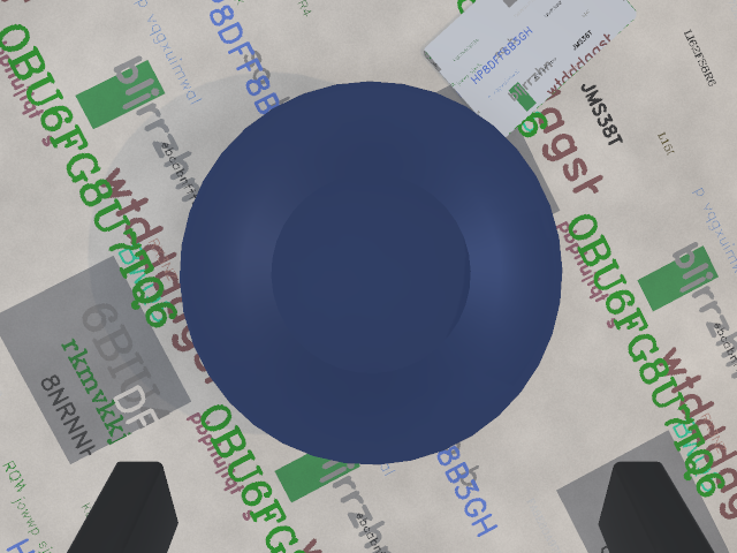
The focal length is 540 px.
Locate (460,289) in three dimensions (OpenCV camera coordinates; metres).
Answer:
(0.041, 0.006, 0.243)

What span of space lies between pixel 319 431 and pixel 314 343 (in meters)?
0.037

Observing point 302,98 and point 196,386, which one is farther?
point 196,386

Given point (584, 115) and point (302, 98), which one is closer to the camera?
point (302, 98)

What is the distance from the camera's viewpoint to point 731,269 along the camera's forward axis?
25.3 cm

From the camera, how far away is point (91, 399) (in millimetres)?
240

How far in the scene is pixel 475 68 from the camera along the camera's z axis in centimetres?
24.4

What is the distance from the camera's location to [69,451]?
240 millimetres

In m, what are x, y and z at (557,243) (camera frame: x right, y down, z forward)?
(0.079, -0.014, 0.227)

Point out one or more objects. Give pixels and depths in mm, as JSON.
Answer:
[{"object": "plate", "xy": [371, 273], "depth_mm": 241}, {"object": "card", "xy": [522, 51], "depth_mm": 245}]

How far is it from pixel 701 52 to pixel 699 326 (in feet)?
0.414

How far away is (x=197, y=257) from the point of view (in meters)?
0.222

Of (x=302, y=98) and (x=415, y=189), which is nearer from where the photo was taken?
(x=302, y=98)

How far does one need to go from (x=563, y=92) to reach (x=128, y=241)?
0.206 meters

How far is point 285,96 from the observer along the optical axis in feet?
0.793

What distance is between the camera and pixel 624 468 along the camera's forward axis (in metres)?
0.108

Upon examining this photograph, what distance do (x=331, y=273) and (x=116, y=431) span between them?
118mm

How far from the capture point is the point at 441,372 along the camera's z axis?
0.239 metres
